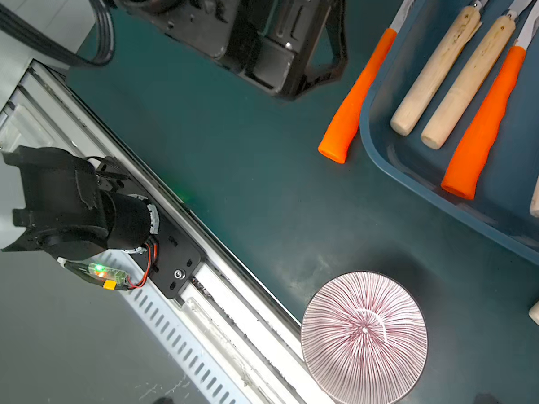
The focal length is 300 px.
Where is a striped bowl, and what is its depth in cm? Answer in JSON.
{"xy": [365, 340], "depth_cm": 30.5}
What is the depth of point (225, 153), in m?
0.378
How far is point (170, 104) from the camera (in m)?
0.401
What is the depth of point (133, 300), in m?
0.397
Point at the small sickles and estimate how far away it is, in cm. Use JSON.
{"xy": [482, 120], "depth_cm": 28.7}
